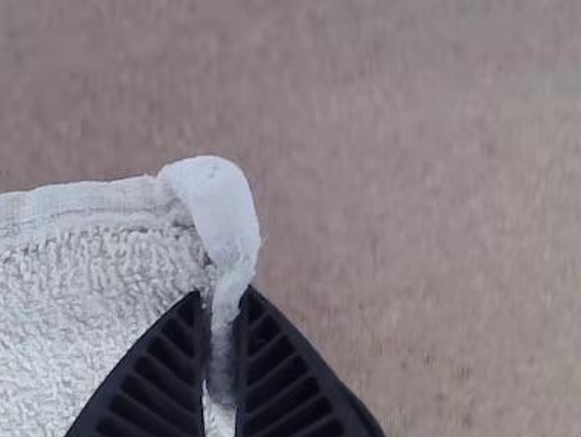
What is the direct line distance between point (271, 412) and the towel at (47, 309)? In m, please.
0.065 meters
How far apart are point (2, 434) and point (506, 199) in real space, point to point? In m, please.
0.121 meters
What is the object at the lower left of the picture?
It is a white towel.
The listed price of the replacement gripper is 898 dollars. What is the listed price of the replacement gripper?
898 dollars
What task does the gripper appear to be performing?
It appears to be grasping a piece of fabric near its corner.
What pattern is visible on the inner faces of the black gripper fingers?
Parallel ridges
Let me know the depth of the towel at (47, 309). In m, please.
0.163 meters
